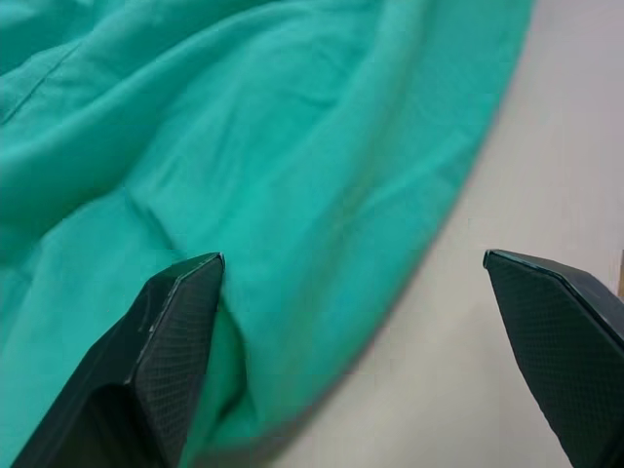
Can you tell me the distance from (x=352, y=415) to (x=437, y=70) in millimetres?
123

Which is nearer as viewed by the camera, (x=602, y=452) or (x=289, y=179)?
(x=602, y=452)

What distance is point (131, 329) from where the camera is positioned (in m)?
0.064

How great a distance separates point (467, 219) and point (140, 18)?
0.450 feet

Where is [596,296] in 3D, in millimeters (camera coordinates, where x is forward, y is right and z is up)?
(67, 51, -12)

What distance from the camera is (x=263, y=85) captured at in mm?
128

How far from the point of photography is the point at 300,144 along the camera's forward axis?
0.387 ft

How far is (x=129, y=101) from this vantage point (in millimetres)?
126

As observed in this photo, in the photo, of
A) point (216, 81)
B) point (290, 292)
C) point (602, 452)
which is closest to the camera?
point (602, 452)

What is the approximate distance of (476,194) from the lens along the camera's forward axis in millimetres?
140

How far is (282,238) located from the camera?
0.330 feet

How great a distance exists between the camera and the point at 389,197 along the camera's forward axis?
4.72 inches

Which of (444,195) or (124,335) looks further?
(444,195)

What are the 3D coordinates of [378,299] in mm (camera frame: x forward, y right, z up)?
(112, 19, -20)

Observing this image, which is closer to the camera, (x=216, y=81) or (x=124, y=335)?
(x=124, y=335)

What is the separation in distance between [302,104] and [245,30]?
1.48 inches

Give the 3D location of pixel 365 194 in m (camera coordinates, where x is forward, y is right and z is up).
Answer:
(0.116, 0.016, 0.011)

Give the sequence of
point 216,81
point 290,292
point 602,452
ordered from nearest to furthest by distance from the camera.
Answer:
1. point 602,452
2. point 290,292
3. point 216,81

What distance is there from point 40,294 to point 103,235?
0.078 ft

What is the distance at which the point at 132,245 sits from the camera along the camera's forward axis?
0.118 m

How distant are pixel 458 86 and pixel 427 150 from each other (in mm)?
32

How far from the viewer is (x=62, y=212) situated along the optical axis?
124 mm

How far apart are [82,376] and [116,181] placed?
8.6 cm
